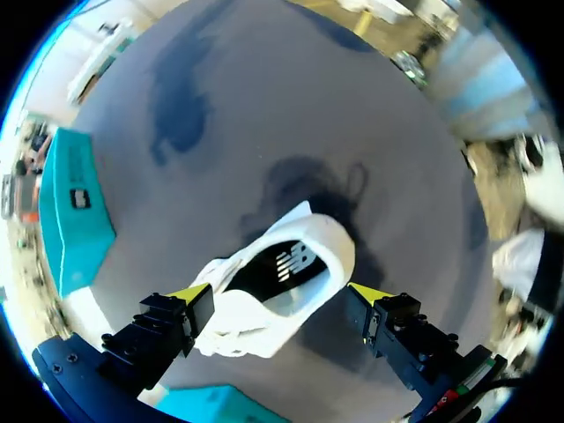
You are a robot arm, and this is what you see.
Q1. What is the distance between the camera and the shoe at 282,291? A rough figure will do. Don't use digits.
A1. Twenty-one centimetres

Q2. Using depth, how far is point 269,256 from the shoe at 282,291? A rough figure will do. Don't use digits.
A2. Five centimetres

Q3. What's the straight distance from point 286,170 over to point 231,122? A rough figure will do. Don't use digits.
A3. Eleven centimetres

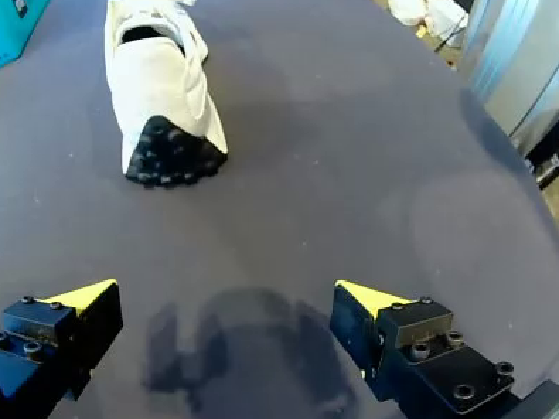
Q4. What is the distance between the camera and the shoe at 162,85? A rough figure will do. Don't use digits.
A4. Sixteen centimetres

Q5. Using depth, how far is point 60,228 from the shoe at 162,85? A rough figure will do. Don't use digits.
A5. Sixteen centimetres

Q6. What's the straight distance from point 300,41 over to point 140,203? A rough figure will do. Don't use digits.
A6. Twenty-eight centimetres

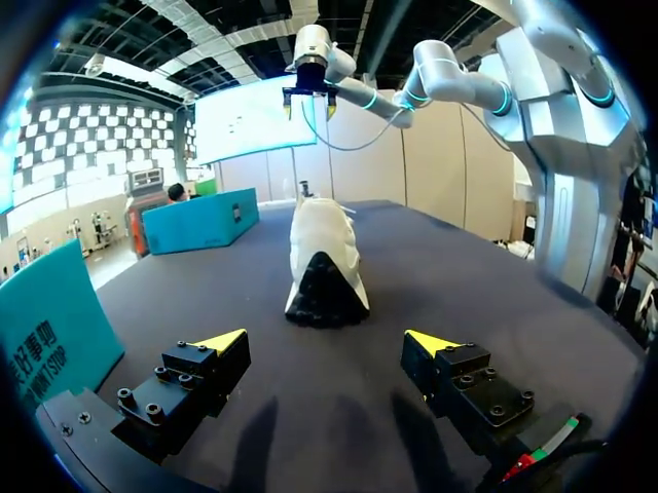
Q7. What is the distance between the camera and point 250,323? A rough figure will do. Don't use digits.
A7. Twenty-two centimetres

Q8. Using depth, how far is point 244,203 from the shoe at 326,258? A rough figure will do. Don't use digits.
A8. Fifty-nine centimetres

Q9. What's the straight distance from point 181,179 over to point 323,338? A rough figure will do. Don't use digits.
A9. Six hundred fifty-one centimetres

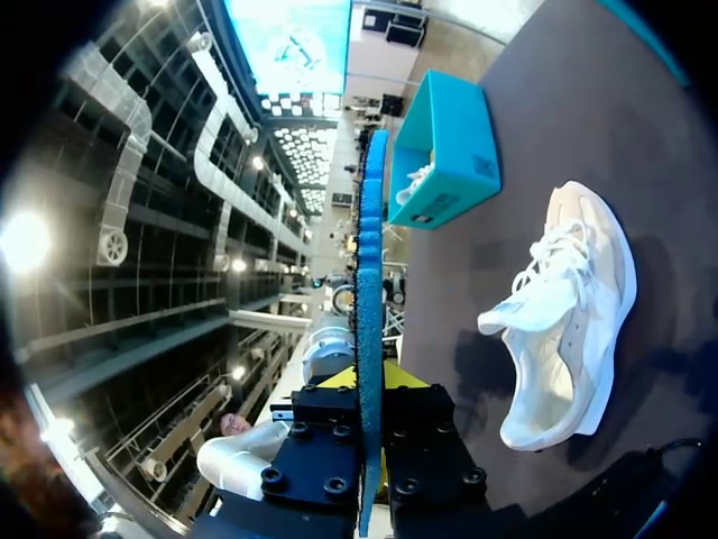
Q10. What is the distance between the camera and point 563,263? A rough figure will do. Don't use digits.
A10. Sixteen centimetres

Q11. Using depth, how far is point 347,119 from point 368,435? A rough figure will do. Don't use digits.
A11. Seven hundred fifty-six centimetres

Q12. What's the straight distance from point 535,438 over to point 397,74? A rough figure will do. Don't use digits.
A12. Six hundred seven centimetres

